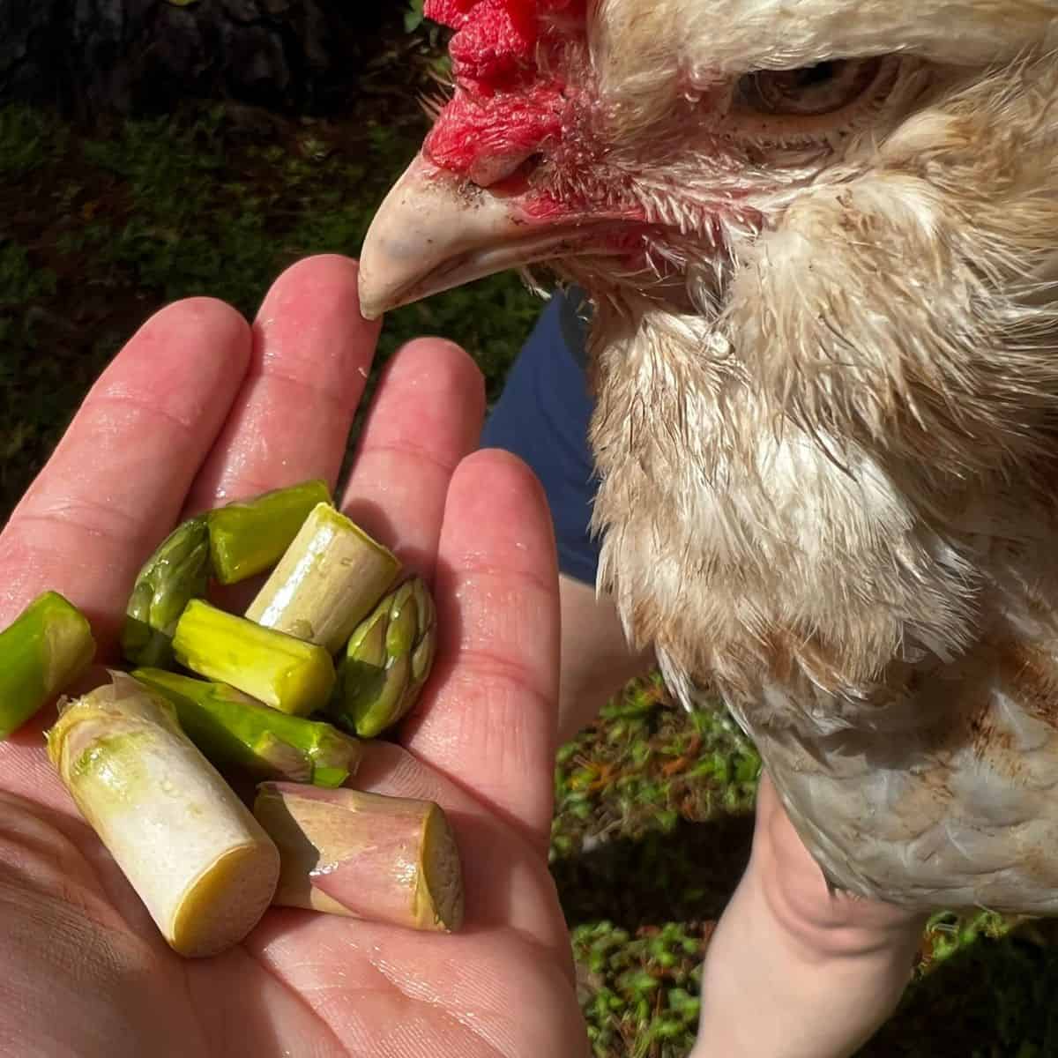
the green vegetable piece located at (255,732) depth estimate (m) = 0.278
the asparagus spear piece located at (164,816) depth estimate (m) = 0.253
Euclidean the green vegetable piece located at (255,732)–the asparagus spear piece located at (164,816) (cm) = 2.8
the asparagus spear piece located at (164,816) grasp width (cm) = 1.8
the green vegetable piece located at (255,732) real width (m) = 0.010
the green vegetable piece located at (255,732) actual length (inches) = 1.4
